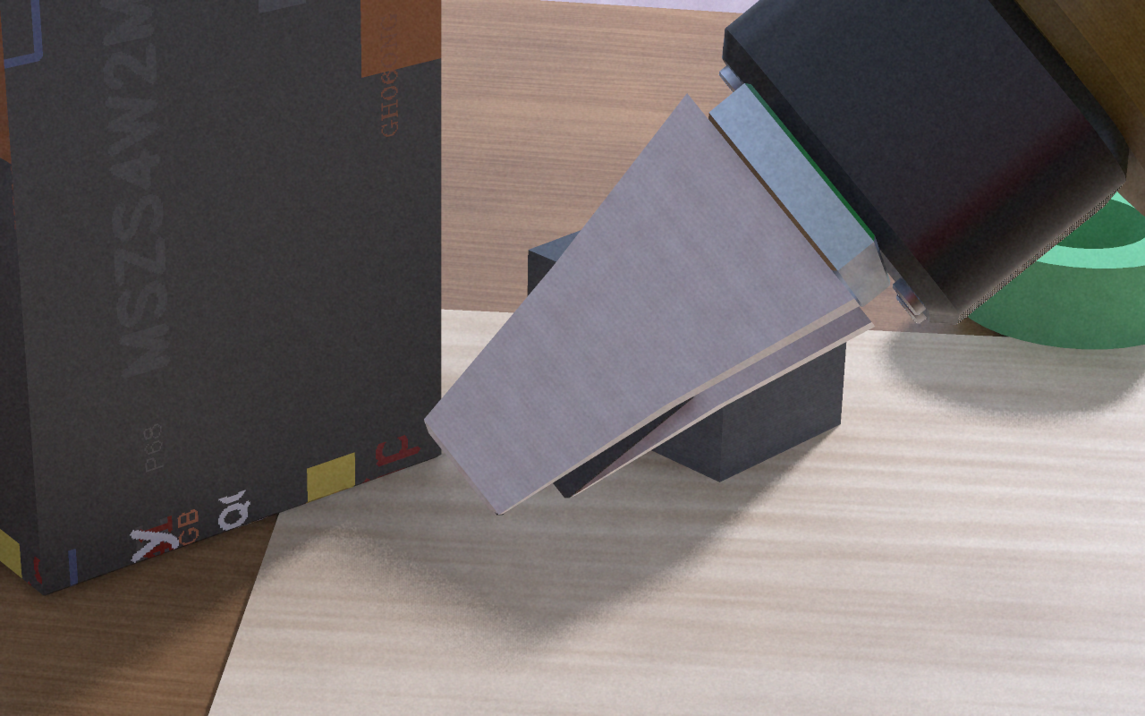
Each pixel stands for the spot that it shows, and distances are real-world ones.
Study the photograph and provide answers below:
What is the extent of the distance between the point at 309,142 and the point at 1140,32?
20.5 cm

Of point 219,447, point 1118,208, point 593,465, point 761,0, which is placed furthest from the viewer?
point 1118,208

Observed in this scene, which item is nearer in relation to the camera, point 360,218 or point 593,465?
point 593,465

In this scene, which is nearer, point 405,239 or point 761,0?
point 761,0

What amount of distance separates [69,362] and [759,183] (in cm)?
20.2

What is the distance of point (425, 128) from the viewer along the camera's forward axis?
50.2 cm

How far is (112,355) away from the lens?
474 millimetres

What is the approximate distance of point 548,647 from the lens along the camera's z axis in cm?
47.2

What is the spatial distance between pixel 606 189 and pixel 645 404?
1.180 feet

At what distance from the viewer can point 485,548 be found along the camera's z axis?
0.503 meters

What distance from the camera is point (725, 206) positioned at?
0.301 m

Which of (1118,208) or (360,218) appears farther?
(1118,208)

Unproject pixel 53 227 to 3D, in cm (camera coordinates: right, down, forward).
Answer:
(-8.7, -2.2, 45.7)

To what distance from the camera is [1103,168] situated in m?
0.319

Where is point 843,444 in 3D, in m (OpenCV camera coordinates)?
(0.054, 0.017, 0.543)

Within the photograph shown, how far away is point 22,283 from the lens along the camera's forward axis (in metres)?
0.457

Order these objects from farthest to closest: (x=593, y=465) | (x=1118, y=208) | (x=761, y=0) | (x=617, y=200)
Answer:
(x=1118, y=208) → (x=593, y=465) → (x=761, y=0) → (x=617, y=200)

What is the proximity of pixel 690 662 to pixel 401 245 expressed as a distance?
0.098 m

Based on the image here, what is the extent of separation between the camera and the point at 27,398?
46.6 centimetres

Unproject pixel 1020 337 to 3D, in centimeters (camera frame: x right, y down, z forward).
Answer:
(9.7, -0.4, 58.9)

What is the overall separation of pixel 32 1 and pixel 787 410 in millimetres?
175

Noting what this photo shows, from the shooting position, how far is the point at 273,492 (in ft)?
1.671

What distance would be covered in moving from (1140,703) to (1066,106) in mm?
172
